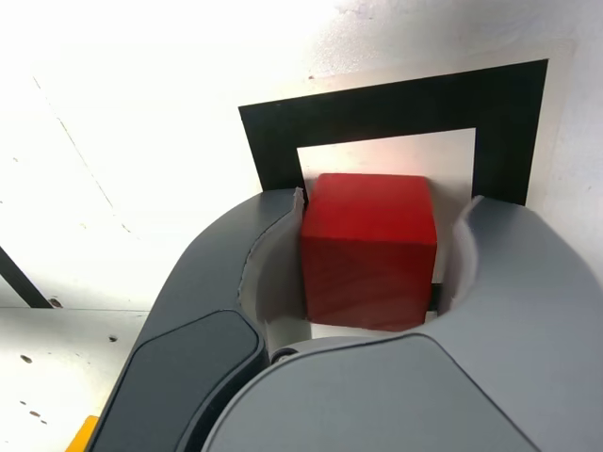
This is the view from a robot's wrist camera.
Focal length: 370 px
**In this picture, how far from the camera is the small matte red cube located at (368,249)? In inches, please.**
4.3 inches.

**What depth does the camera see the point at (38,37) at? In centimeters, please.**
13.2 centimeters.

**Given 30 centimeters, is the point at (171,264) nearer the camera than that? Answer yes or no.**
Yes.

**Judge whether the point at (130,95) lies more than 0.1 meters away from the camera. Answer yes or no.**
Yes.

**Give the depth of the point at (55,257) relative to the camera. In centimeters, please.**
20.7 centimeters.

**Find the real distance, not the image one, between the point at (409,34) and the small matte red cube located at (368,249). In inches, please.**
2.5 inches.

